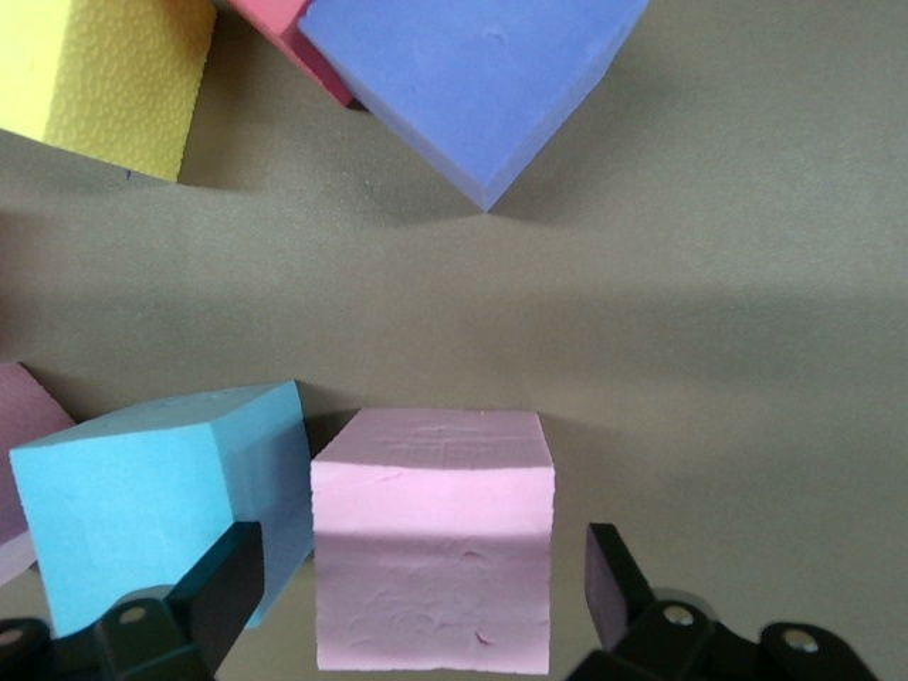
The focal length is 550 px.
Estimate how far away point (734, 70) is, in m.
0.179
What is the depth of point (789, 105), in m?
0.180
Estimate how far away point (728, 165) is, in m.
0.183
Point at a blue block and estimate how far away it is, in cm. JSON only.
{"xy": [131, 493], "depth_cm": 14.7}
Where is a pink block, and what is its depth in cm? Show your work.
Position in the image: (433, 500)
Endpoints: (315, 538), (549, 543)
Apparent span = √((549 − 315)² + (543 − 538)²) = 234 px
Actual span ≈ 6.1 cm
Depth = focal length × actual span / apparent span = 550 × 6.1 / 234 = 14.3 cm
